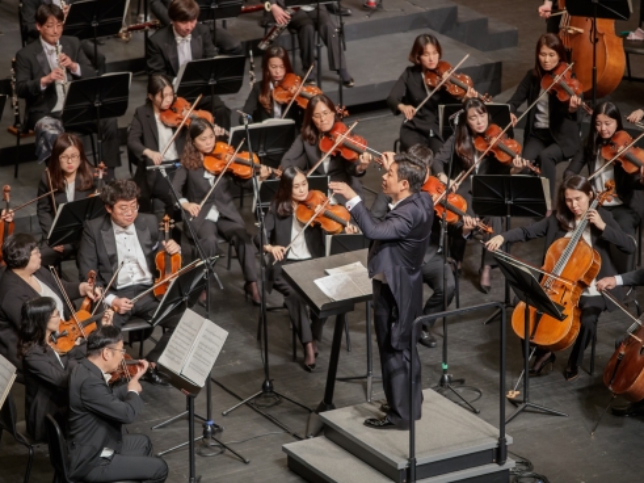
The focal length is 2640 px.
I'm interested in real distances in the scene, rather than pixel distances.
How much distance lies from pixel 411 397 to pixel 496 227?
512 cm

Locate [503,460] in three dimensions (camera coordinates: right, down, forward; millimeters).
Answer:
(923, 1113, 13438)

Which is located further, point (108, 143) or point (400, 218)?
point (108, 143)

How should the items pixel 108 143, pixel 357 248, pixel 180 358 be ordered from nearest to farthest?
pixel 180 358 < pixel 357 248 < pixel 108 143

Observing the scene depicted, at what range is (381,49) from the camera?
23576 mm

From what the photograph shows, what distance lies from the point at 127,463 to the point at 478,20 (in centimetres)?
1296

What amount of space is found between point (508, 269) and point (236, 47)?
26.4 ft

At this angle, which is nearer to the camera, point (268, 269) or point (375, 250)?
point (375, 250)

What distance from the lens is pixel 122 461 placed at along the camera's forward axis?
12440 mm

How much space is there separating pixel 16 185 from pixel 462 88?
3351 mm

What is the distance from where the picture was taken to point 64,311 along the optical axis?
14.9m

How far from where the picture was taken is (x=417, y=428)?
1353 cm

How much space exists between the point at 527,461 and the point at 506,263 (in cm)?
119

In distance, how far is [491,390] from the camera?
1535cm

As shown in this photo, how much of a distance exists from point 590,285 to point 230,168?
289 cm

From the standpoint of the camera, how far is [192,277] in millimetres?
14001

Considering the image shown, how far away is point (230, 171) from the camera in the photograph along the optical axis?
17375 millimetres

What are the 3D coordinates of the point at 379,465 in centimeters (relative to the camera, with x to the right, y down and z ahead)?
(29, 113, 1329)

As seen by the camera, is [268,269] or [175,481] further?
[268,269]

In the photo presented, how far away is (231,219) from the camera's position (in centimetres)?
1752

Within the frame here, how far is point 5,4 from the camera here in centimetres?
2447

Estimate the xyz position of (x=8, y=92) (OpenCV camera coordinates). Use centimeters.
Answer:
(-255, -121, 2142)

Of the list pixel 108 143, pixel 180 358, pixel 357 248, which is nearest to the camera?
pixel 180 358
